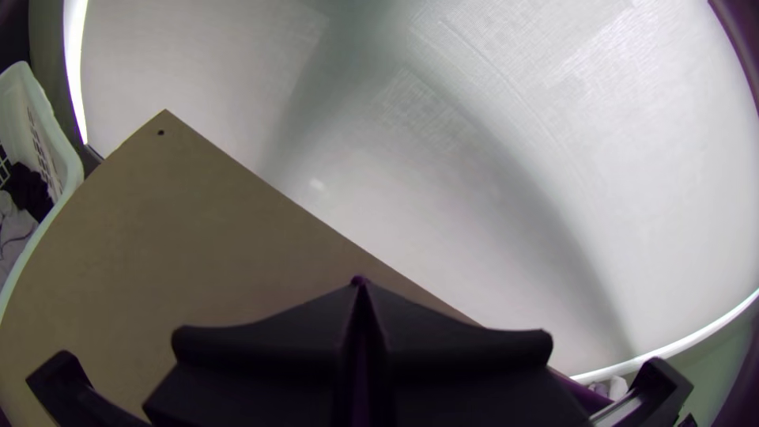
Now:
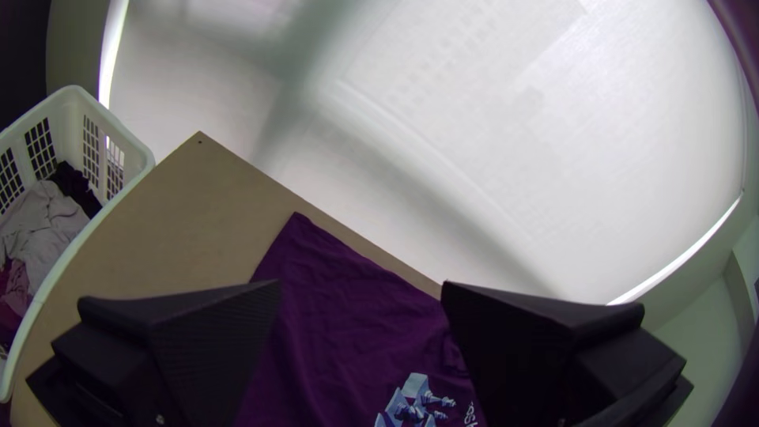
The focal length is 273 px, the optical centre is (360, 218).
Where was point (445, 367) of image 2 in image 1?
out of view
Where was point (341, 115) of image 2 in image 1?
[461, 86]
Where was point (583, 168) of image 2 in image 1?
[722, 227]
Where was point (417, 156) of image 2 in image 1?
[576, 188]
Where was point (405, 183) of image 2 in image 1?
[539, 226]
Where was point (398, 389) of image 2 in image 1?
out of view
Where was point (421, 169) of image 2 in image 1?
[572, 209]
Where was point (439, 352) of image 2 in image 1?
out of view
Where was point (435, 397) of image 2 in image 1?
out of view
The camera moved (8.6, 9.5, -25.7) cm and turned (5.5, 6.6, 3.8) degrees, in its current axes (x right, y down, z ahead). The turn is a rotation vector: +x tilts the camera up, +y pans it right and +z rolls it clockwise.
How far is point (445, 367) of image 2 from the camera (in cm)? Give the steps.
Match in image 1: out of view, so can't triangulate
Estimated depth: about 45.0 cm
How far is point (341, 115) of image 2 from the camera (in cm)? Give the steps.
Match in image 1: (461, 86)
Lens distortion: too large to triangulate
Estimated depth: about 46.6 cm
